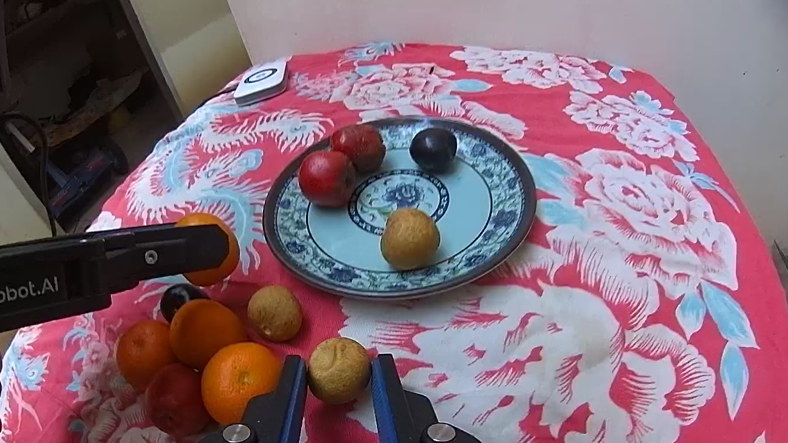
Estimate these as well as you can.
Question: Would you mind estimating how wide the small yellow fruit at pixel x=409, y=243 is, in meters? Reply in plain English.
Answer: Edge to edge, the small yellow fruit at pixel x=409, y=243 spans 0.024 m.

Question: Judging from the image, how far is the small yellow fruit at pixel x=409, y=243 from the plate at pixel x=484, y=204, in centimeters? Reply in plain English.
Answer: The real-world distance between the small yellow fruit at pixel x=409, y=243 and the plate at pixel x=484, y=204 is approximately 6.1 cm.

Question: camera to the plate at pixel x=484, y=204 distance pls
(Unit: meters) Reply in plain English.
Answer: The estimated depth of the plate at pixel x=484, y=204 from the camera is 0.176 m.

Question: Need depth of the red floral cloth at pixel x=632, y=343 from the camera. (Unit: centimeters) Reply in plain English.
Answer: The z-distance from the camera to the red floral cloth at pixel x=632, y=343 is 11.2 cm.

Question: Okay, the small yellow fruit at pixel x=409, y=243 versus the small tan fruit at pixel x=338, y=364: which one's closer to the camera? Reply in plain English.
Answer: From the camera's viewpoint, the closer of the small yellow fruit at pixel x=409, y=243 and the small tan fruit at pixel x=338, y=364 is the small tan fruit.

